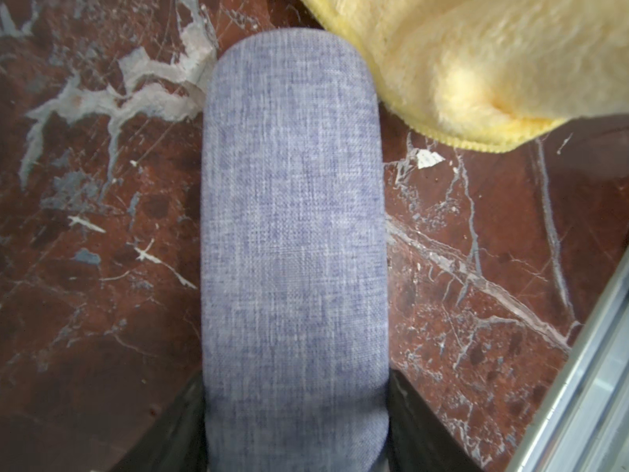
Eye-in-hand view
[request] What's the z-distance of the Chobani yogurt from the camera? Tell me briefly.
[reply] I don't see any Chobani yogurt in this image.
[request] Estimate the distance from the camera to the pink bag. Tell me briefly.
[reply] I don't see a pink bag.
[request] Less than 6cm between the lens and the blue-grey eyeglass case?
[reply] No
